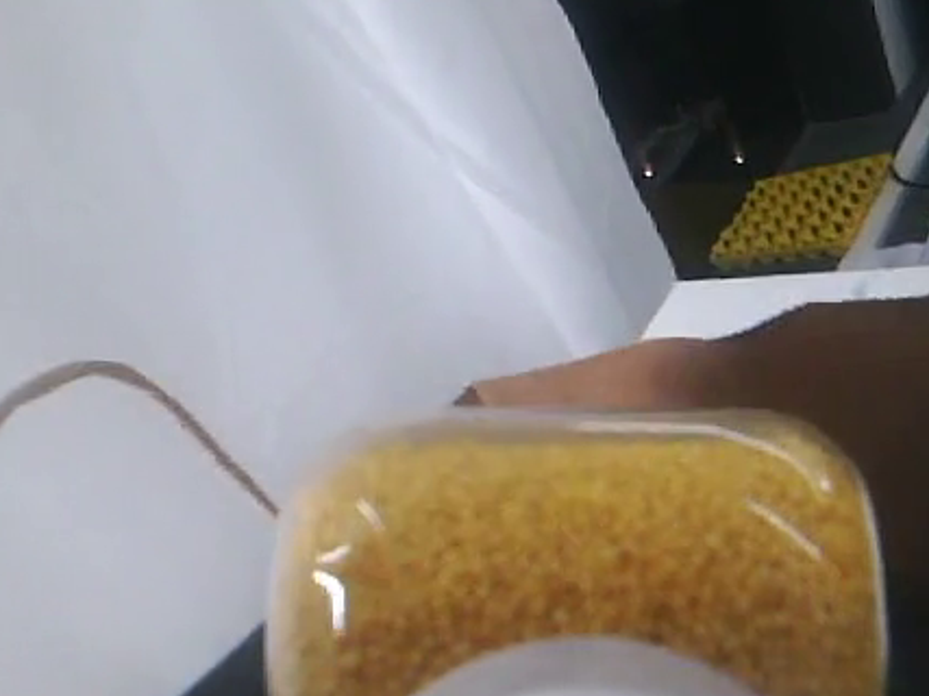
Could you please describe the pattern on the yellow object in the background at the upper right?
It has a regular pattern of dark holes or dimples across its surface.
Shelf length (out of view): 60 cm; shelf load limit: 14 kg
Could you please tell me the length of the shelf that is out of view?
60 cm
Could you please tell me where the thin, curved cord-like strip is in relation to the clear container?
The thin, curved strip is to the left of the clear container.
Are my finger tips less than 20 mm off from the yellow-grain bottle at 575,542? Return a boolean.
false
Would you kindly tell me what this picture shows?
The picture shows a close-up of a clear container filled with small yellow grains, in front of a white sheet-like surface, with a dark area and a yellow textured object in the background.
